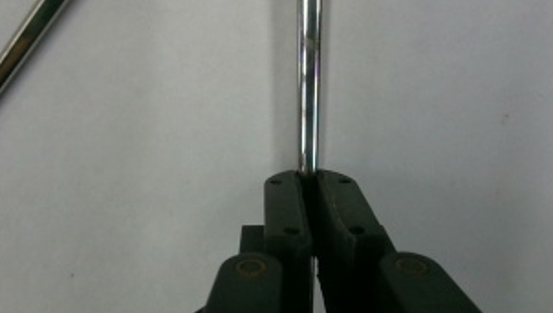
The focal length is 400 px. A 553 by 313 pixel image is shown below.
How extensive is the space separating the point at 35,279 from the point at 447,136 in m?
0.128

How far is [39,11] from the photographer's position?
10.8 cm

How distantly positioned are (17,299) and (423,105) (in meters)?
0.133

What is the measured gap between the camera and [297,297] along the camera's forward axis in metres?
0.073

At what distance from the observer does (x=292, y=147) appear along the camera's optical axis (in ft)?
0.369

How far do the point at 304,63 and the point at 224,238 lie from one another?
0.055 metres

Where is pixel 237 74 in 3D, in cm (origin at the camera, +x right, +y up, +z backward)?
(-1.1, 2.3, -11.1)

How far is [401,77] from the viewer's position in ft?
0.365

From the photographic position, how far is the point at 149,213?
115 mm

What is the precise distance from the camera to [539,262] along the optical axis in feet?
0.385

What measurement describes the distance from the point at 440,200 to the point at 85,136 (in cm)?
10.3

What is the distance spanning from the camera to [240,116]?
4.41 inches

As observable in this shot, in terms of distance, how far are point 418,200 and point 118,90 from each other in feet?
0.298

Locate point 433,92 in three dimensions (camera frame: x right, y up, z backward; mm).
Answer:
(44, 18, -112)

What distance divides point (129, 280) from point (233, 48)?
0.244ft

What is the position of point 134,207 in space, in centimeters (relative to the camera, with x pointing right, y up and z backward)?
(-4.1, -1.5, -11.4)

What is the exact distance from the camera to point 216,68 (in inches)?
4.35

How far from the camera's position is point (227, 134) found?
112 millimetres
